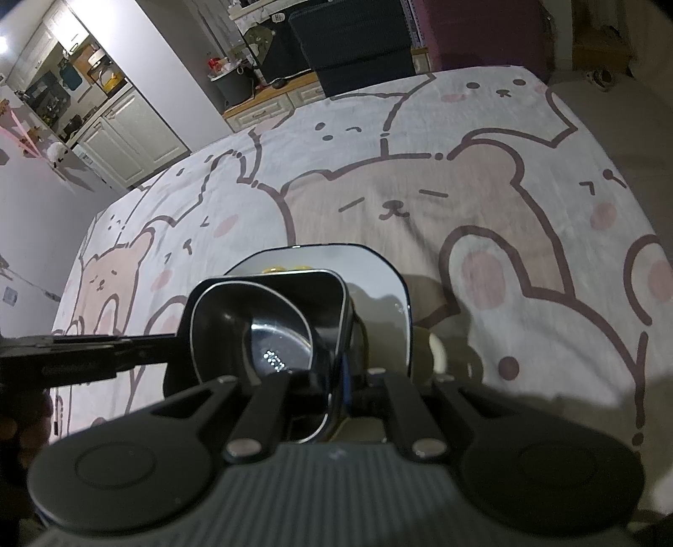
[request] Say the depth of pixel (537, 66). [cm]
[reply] 131 cm
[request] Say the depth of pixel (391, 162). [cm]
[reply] 39 cm
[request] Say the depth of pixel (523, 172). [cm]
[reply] 31 cm
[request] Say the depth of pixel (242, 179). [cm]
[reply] 49 cm
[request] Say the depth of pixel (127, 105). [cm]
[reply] 170 cm
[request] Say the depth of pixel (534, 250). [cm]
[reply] 27 cm
